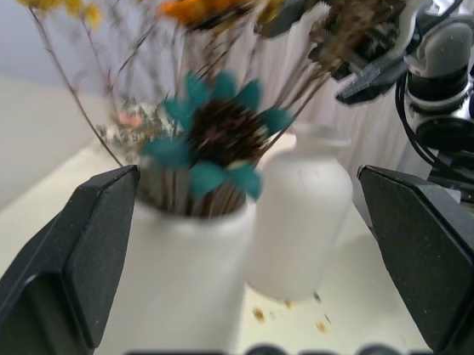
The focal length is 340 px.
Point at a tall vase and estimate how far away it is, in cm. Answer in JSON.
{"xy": [305, 202], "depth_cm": 24.2}
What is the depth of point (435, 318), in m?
0.07
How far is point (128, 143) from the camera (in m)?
0.48
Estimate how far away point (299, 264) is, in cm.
26.0
